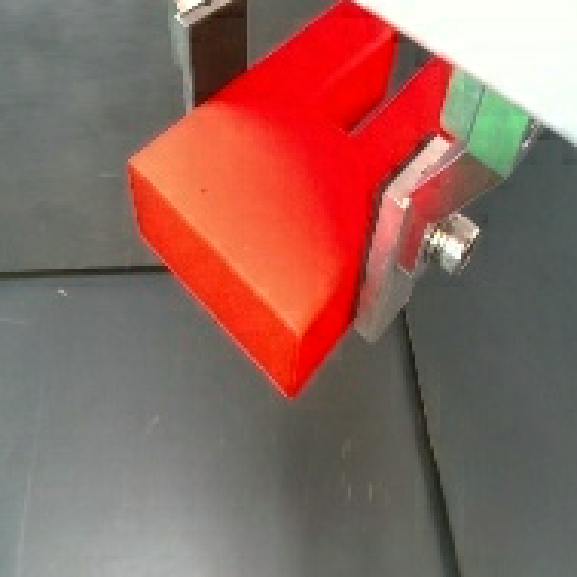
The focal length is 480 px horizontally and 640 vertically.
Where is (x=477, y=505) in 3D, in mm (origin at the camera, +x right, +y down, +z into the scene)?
(106, 91, 269)

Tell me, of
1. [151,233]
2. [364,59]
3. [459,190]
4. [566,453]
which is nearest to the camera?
[459,190]

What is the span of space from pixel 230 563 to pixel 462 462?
5.58 inches

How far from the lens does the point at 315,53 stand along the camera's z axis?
0.176 meters

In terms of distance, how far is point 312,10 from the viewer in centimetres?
32.2

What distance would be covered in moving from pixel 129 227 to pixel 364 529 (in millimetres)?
219

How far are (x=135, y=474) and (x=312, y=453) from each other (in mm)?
110

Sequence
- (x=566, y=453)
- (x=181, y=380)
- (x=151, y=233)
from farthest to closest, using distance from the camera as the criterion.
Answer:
(x=181, y=380), (x=566, y=453), (x=151, y=233)

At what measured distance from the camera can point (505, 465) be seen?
0.266 metres

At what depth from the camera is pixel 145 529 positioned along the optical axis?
0.271m

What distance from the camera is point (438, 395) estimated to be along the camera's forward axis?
304 millimetres

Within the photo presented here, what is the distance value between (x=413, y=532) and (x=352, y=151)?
20.0 cm

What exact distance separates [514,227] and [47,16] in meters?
0.314

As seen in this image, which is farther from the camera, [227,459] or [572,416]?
[227,459]

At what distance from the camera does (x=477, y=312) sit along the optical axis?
30.2 cm

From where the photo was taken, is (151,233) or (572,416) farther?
(572,416)

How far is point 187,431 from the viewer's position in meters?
0.299

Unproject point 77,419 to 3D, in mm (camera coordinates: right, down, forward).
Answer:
(-136, 63, 297)

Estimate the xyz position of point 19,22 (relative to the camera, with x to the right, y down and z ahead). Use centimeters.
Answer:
(-17.6, -13.1, 30.6)

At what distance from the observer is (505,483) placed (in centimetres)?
26.3

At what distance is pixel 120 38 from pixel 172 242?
21.9cm

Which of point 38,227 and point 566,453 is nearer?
point 566,453

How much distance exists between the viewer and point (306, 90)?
164 mm
